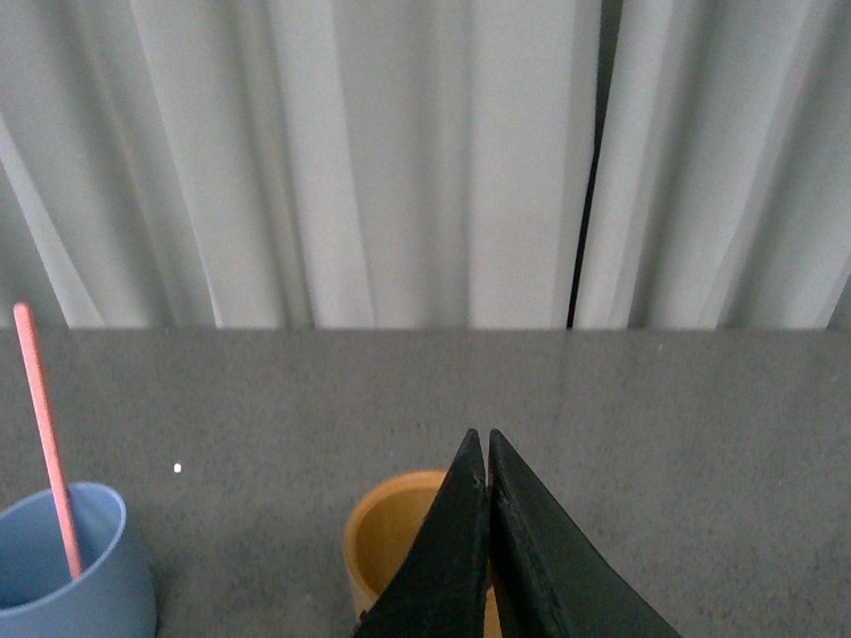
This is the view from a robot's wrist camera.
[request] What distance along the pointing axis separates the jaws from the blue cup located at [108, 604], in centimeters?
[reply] 9 cm
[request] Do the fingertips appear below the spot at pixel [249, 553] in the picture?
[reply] no
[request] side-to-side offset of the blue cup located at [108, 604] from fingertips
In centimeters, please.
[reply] left: 18 cm
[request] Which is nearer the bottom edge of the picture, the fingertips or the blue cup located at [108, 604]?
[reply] the blue cup located at [108, 604]
